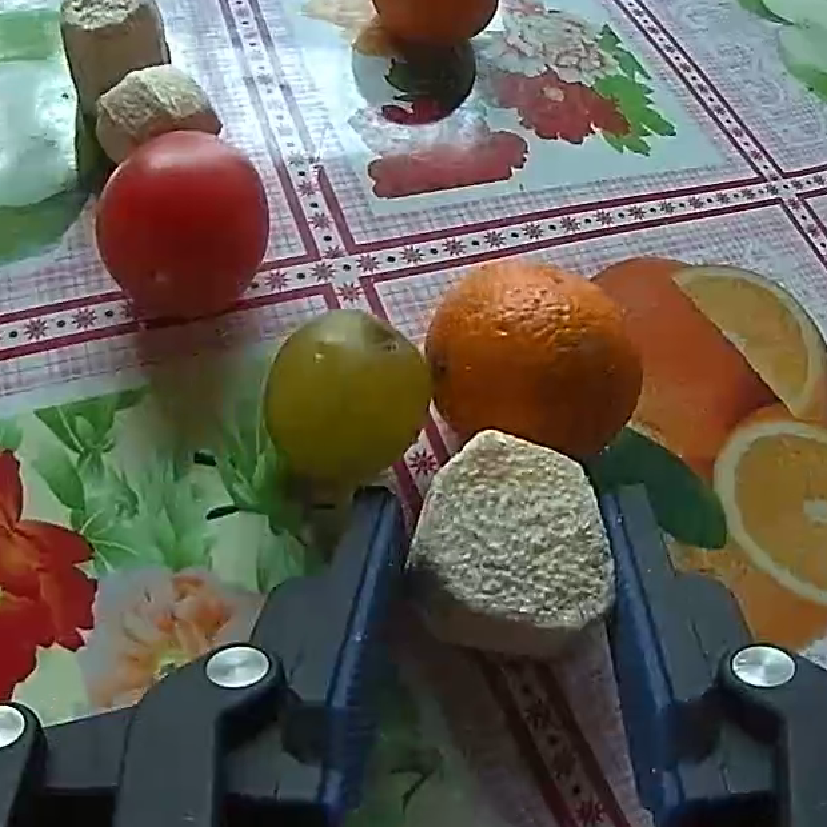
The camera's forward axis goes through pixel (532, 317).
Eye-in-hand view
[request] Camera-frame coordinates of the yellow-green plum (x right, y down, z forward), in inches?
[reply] (-0.9, 0.5, 4.6)
